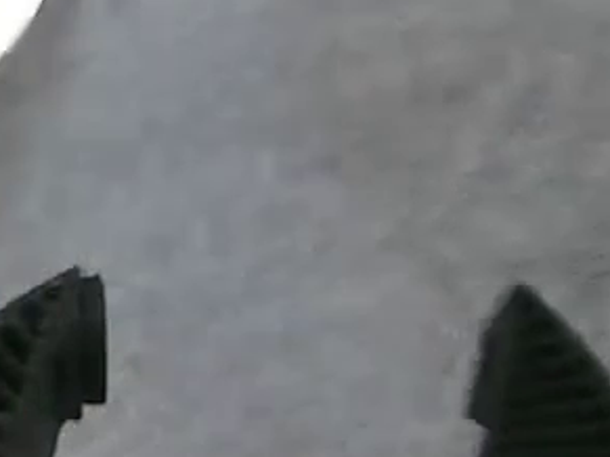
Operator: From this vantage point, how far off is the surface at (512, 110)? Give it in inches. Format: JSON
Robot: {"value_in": 9.0}
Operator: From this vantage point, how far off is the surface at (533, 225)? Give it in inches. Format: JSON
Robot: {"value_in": 9.2}
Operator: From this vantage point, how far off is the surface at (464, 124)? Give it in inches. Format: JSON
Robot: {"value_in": 8.9}
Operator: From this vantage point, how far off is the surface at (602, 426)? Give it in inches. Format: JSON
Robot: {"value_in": 4.2}
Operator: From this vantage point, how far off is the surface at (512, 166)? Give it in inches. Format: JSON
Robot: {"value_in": 9.1}
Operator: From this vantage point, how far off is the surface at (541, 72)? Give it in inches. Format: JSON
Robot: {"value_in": 9.0}
